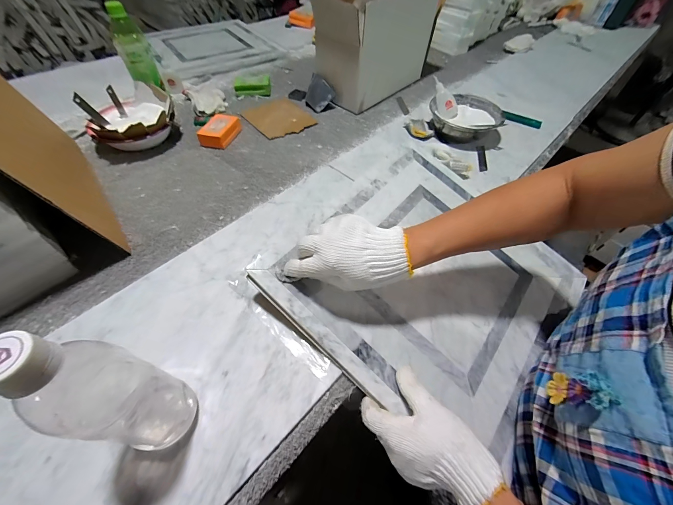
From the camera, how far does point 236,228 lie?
48.5 cm

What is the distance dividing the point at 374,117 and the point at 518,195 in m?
0.530

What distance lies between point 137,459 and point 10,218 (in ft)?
1.060

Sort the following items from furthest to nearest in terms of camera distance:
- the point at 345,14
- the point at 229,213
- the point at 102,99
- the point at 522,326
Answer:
the point at 102,99 > the point at 345,14 > the point at 229,213 > the point at 522,326

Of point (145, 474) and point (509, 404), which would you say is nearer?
point (145, 474)

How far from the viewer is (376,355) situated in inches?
13.87

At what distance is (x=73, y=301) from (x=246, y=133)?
0.482 metres

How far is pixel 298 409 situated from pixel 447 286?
0.863ft

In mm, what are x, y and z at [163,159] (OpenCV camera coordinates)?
(-377, -201, 617)

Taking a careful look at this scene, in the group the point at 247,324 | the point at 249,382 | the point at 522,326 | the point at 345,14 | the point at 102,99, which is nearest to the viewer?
the point at 249,382

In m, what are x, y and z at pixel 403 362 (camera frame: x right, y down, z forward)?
(0.084, 0.138, 0.357)

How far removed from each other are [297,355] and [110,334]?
24.5 cm

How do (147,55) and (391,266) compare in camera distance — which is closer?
(391,266)

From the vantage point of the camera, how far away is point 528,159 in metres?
0.650

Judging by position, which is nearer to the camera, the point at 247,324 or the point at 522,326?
the point at 247,324

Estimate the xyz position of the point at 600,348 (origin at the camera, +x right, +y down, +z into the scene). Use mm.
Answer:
(192, 70, 206)

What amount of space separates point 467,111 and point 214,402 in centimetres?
82.2

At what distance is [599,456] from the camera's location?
18.2cm

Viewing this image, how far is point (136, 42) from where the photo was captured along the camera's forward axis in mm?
631

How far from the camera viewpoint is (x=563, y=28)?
4.480ft

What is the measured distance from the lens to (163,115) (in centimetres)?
59.8

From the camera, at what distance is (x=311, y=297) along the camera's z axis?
0.366 metres

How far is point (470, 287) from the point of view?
1.416 feet
